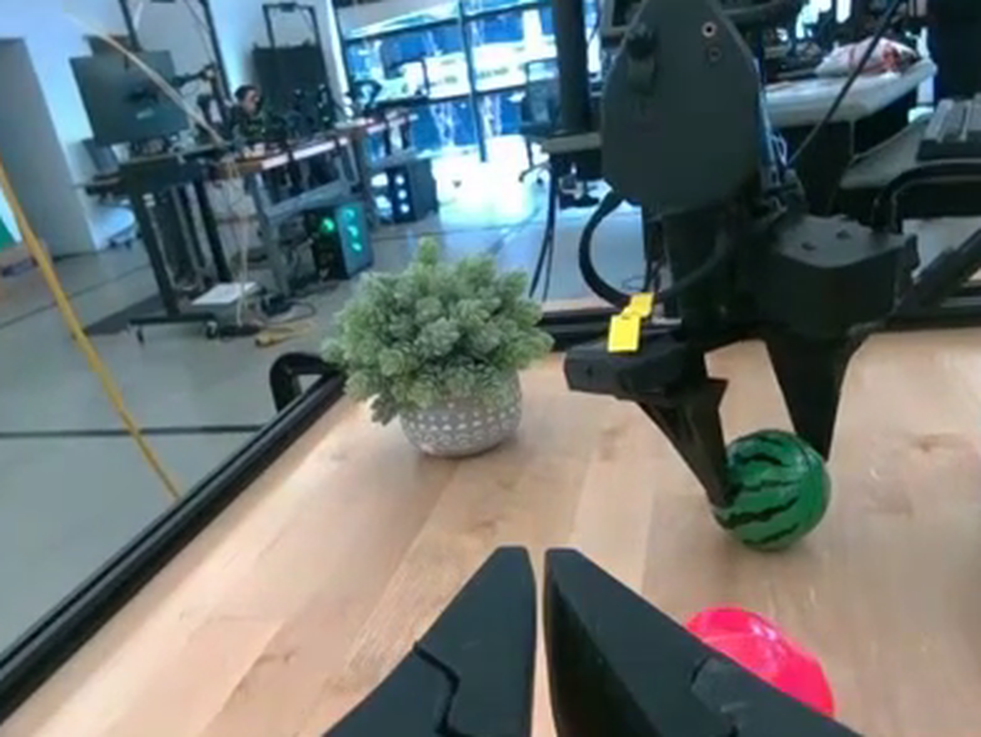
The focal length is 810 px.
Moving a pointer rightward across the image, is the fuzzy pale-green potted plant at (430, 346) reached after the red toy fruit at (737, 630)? no
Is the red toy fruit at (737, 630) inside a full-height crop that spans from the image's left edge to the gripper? no
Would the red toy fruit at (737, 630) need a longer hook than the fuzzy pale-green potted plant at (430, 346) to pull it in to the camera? no
